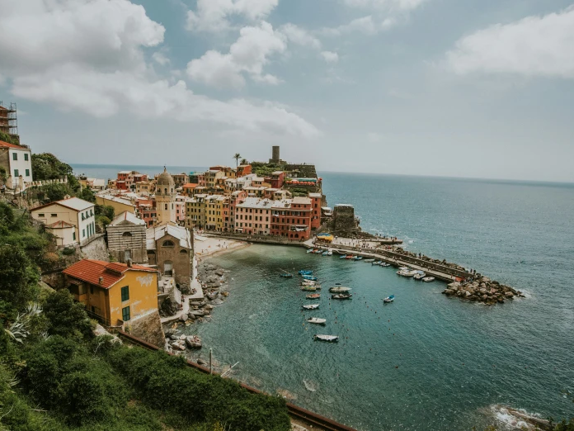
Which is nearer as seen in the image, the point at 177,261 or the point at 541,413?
the point at 541,413

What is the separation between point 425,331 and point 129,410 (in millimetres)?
34885

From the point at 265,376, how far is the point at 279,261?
127 ft

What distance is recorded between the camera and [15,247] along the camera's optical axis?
20.8 meters

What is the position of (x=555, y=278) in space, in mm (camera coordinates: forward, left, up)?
(65305, -50605, -11941)

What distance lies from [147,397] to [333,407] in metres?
15.5

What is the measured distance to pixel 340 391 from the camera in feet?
99.0

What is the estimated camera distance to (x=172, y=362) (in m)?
21.6

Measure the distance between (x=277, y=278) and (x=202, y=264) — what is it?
1476cm

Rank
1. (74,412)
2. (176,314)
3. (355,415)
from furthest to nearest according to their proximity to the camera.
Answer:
1. (176,314)
2. (355,415)
3. (74,412)

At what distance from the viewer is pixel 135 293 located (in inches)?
1185

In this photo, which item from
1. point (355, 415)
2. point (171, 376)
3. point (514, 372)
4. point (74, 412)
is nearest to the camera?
point (74, 412)

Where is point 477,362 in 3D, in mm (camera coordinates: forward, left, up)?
(35712, -19705, -15223)

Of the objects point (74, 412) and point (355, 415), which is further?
point (355, 415)

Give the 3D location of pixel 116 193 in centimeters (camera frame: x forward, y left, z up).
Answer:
(7788, 3854, 489)

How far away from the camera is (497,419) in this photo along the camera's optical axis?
27.8 m

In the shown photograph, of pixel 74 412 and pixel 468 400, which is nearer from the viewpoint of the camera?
pixel 74 412

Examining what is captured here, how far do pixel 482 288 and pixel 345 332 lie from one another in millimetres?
27642

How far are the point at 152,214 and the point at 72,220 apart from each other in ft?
139

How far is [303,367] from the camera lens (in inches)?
1326

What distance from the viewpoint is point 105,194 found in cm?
6770

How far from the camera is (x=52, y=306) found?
22.4 metres

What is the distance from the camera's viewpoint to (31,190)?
3933 centimetres
